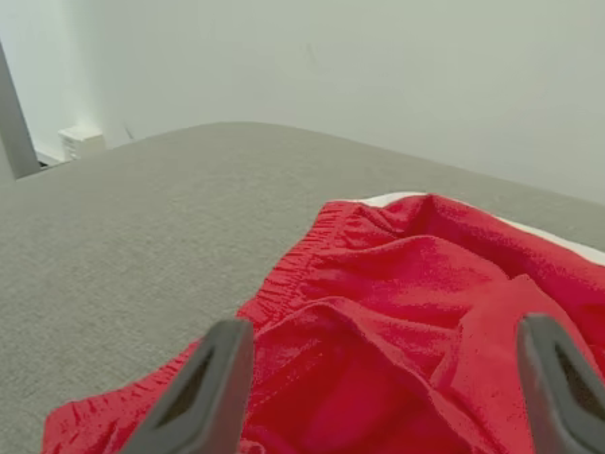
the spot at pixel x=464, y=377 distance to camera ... 19.1 cm
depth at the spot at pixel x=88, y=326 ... 33.6 cm
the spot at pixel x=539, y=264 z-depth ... 25.6 cm
